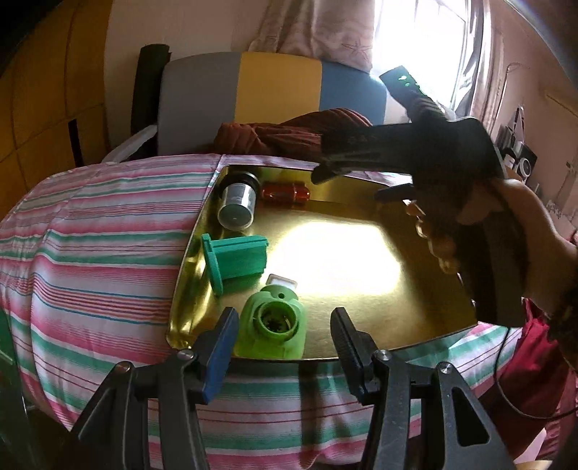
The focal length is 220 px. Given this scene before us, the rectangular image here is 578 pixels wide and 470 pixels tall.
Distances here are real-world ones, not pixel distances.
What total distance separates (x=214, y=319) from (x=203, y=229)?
0.090m

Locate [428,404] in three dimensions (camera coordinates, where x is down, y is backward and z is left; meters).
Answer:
(0.055, -0.054, -0.052)

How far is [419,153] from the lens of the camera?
107 mm

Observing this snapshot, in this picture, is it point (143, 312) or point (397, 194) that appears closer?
point (143, 312)

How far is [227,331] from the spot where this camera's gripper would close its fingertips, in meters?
0.045

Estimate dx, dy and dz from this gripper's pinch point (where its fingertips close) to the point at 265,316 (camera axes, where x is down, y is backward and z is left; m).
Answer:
(0.011, -0.023, 0.013)

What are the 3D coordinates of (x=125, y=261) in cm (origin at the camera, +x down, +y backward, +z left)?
(1.1, -21.8, 19.1)

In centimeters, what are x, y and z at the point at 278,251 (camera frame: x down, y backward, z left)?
(-0.1, -25.6, 0.7)

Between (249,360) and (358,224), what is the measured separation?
26.4 cm

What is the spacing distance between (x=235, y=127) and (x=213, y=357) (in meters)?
0.506

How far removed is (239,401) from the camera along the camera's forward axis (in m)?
0.138

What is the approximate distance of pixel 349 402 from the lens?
0.144m

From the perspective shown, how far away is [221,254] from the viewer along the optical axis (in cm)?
18.5

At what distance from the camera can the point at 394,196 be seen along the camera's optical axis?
230mm

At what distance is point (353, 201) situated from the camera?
35.6 centimetres

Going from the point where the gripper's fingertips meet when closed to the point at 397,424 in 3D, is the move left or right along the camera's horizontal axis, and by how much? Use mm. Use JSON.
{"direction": "right", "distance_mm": 31}

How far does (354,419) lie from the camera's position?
0.440 ft

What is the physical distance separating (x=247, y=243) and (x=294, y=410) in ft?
0.479

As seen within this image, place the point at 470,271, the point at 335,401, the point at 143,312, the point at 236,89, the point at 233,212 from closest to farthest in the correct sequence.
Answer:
the point at 470,271
the point at 335,401
the point at 143,312
the point at 233,212
the point at 236,89

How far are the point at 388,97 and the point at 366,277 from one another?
1423mm

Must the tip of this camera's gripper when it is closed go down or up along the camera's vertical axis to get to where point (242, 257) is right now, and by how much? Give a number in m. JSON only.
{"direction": "up", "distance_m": 0.030}

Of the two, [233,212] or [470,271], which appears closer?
[470,271]

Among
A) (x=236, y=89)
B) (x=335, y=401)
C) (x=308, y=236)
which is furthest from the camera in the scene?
(x=236, y=89)

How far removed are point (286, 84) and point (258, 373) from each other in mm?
1034

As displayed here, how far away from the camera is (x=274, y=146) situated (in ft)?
1.593

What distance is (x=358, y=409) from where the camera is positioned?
14.0cm

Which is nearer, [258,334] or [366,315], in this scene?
[258,334]
